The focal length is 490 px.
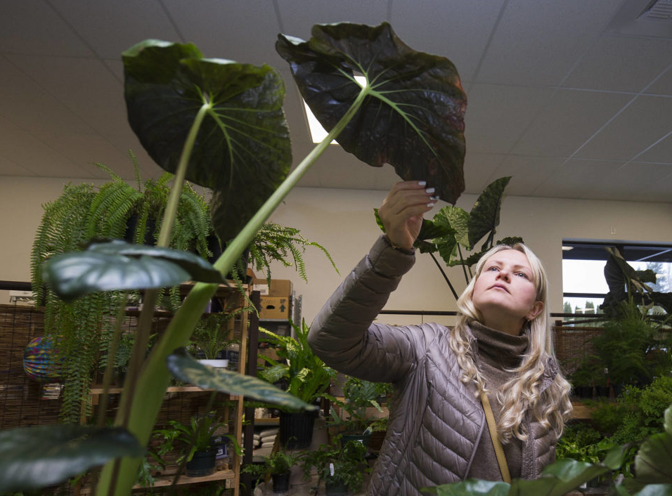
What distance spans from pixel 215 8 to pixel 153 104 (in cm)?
280

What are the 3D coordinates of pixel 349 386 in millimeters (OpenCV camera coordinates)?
(74, 786, 2769)

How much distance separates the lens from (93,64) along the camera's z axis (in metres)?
3.41

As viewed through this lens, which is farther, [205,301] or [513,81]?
[513,81]

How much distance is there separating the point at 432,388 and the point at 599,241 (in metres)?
5.53

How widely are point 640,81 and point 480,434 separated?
10.8ft

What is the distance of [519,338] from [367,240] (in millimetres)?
4368

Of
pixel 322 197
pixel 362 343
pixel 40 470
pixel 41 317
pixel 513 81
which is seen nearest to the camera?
pixel 40 470

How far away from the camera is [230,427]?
95.7 inches

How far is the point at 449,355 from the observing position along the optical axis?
1355 millimetres

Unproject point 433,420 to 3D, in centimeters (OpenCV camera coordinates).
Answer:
(25, 44, 124)

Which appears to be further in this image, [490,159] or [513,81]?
[490,159]

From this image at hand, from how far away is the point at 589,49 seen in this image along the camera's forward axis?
3132mm

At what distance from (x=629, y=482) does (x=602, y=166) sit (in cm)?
523

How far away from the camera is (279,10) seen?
9.47 ft

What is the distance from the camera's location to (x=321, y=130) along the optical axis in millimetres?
3985

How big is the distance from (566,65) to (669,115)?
4.09 feet

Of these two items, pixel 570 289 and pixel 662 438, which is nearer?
pixel 662 438

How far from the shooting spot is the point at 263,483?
2454 mm

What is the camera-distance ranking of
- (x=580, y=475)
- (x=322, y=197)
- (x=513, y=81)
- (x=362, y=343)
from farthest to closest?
(x=322, y=197) → (x=513, y=81) → (x=362, y=343) → (x=580, y=475)

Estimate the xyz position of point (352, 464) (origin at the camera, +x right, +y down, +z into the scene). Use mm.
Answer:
(82, 1071, 2408)

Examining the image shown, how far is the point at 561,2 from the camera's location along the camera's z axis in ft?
8.99

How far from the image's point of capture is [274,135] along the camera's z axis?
18.4 inches
